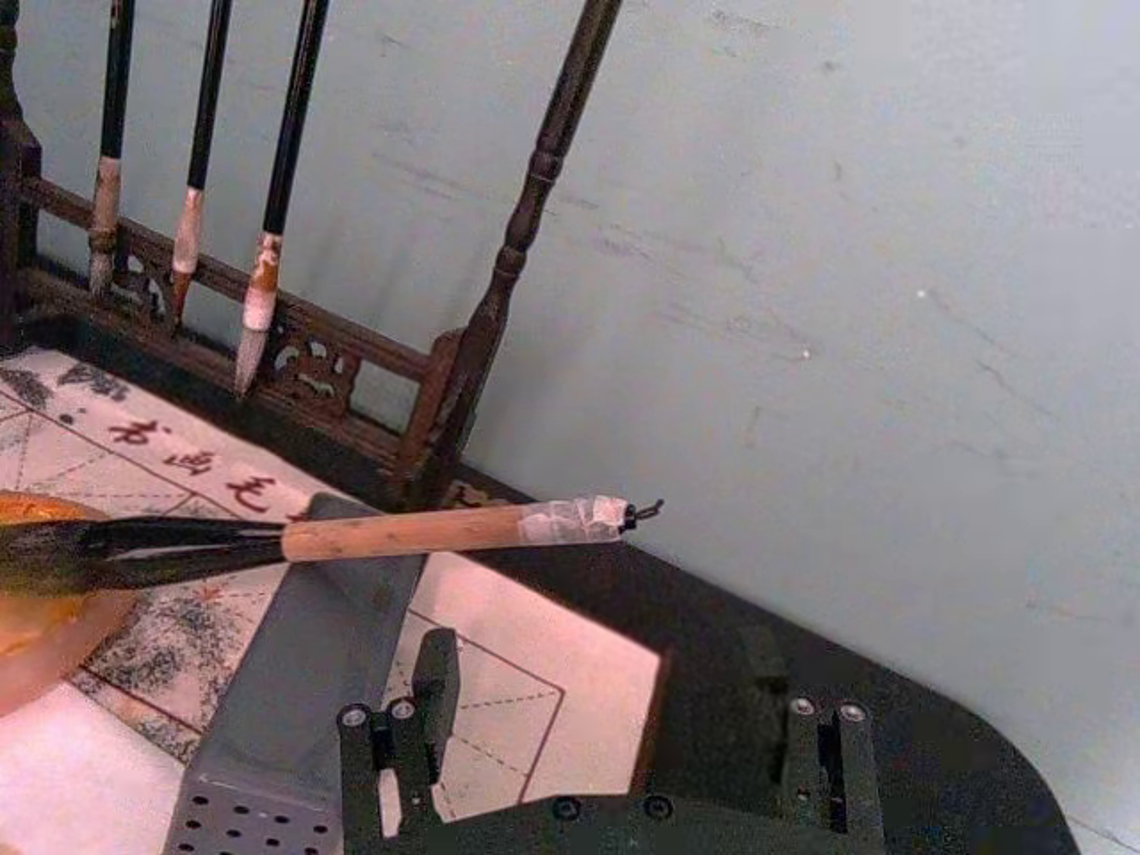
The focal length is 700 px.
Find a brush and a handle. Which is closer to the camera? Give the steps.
Brush: at (262, 280), depth ~ 30.3 cm
Handle: at (579, 521), depth ~ 21.7 cm
Compare the depths: 21.7 < 30.3
Closer: handle
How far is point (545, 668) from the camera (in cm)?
32.5
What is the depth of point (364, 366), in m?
0.464
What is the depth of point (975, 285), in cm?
34.9
